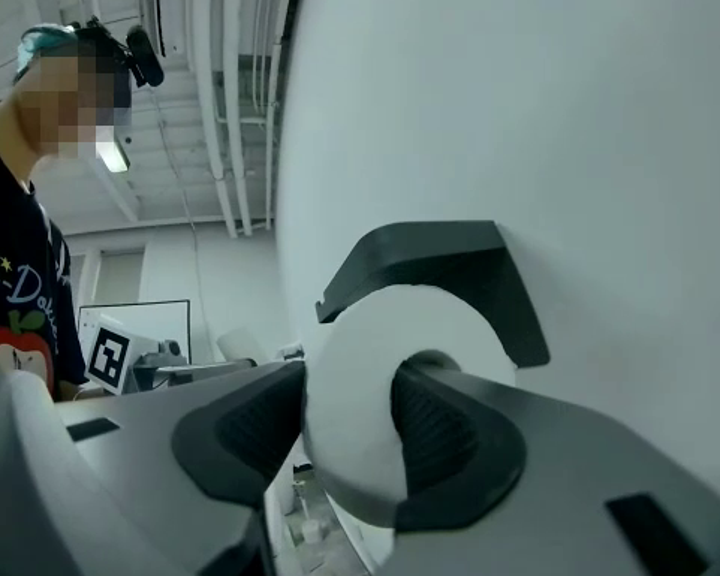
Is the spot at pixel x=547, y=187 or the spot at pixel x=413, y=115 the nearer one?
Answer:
the spot at pixel x=547, y=187
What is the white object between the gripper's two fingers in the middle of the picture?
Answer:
A roll of toilet paper
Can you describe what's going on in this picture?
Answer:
A gripper with dark fingertips is holding a white paper roll by a dark wall-mounted holder, while a person in a dark graphic T-shirt stands on the left in a white room with exposed ceiling pipes.
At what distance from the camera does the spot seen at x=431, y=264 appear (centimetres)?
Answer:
12.3 cm
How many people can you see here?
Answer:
There is one person in view.
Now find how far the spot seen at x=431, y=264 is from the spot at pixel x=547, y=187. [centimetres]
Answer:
8.2 cm
